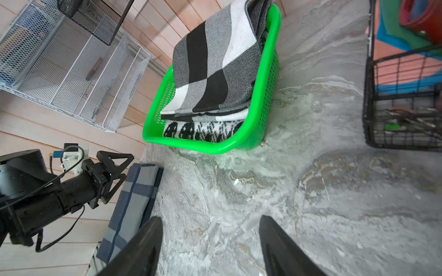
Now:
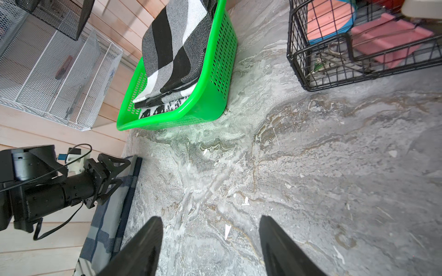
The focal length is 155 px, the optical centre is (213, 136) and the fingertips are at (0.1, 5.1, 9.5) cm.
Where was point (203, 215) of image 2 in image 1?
[233, 253]
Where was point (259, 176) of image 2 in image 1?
[303, 230]
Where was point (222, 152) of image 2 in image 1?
[257, 189]
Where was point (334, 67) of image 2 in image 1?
[412, 131]
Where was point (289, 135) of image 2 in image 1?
[343, 192]
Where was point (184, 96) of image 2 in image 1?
[218, 121]
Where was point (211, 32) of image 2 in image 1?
[261, 66]
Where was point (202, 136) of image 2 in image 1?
[233, 163]
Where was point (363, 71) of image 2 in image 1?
out of view
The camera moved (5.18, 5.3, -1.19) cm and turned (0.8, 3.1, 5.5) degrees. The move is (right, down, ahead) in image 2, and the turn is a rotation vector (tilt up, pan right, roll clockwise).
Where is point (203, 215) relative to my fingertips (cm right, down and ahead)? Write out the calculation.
Same point in image 1: (233, 253)
Lens distortion: small
Without the rotation = (233, 253) rotated by (-0.8, -3.1, -5.5) degrees = (236, 253)
Disparity in y = 253 - 215 = 38 px
Pixels from centre = 253 - 136 = 117 px
Depth = (focal length * move down - pixels from centre * move ahead) / disparity = (155 * 5.3 - 117 * (-1.19)) / 38 = (821.5 - (-139.23)) / 38 = 960.73 / 38 = 25.3 cm
Right of the camera: about -1.6 cm
Down from the camera: about 12.0 cm
From the fingertips = (right, down, depth) - fingertips = (-1.6, 12.0, 25.3) - (0.1, 5.1, 9.5) = (-1.7, 6.9, 15.8) cm
Is that point where the fingertips would close? no
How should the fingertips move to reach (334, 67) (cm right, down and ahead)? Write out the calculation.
Same point in image 1: (412, 131)
Lens distortion: small
Without the rotation = (412, 131) rotated by (-0.8, -3.1, -5.5) degrees = (390, 116)
Disparity in x = 390 - 334 = 56 px
Pixels from centre = 390 - 213 = 177 px
Depth = (focal length * move right - pixels from centre * move ahead) / disparity = (155 * 5.18 - 177 * (-1.19)) / 56 = (802.9 - (-210.63)) / 56 = 1013.53 / 56 = 18.1 cm
Right of the camera: about 14.3 cm
Down from the camera: about -7.5 cm
From the fingertips = (right, down, depth) - fingertips = (14.3, -7.5, 18.1) - (0.1, 5.1, 9.5) = (14.2, -12.6, 8.6) cm
Is that point where the fingertips would close? no
